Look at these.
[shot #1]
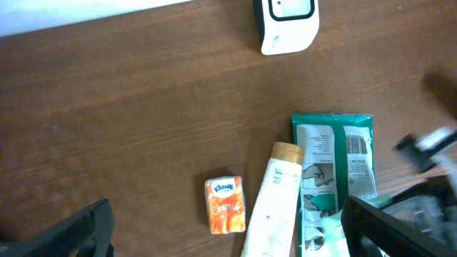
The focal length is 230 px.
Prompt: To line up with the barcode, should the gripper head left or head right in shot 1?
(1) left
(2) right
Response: 2

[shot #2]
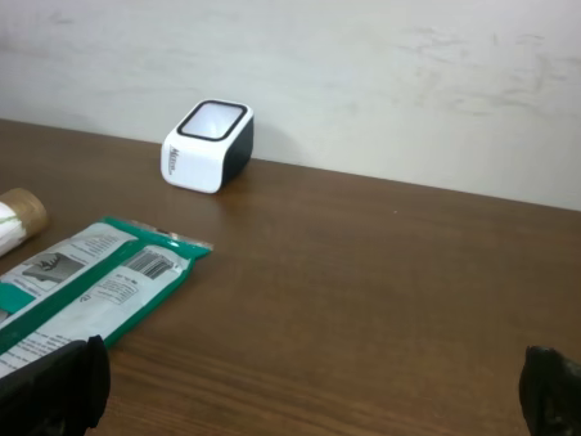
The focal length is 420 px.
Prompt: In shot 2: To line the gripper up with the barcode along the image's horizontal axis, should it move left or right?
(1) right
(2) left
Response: 2

